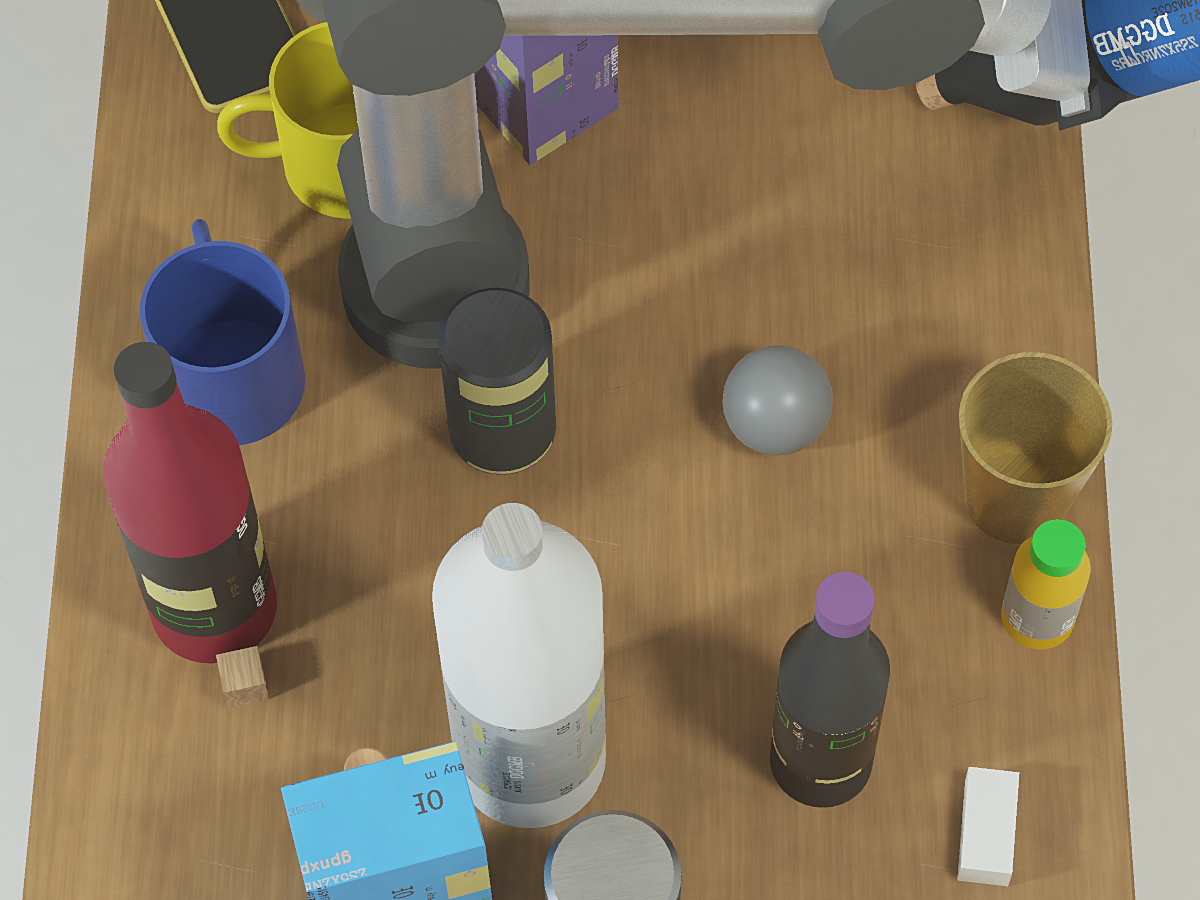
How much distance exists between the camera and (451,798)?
64.92 inches

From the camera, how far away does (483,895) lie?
1.71 metres

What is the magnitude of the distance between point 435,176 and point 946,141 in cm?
39.2

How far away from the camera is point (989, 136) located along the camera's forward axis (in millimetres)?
2012

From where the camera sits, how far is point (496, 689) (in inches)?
63.76

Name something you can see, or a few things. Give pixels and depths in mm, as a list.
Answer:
- cup (1029, 441): 1892 mm
- bottle (523, 666): 1594 mm

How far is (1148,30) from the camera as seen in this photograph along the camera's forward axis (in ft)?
6.06

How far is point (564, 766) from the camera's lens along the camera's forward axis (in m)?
1.73

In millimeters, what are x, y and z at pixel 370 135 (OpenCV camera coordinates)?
(-129, -177, 1760)

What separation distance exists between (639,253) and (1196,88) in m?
0.99

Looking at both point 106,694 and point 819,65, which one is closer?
point 106,694

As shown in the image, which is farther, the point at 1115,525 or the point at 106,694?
the point at 1115,525

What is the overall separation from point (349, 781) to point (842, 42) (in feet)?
1.57

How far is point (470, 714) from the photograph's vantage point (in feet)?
5.48

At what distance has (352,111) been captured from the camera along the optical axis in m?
2.02

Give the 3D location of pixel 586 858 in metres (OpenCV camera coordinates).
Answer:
(-0.007, 0.220, 1.680)

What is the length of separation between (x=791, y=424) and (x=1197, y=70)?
0.32 metres

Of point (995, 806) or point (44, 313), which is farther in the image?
point (44, 313)
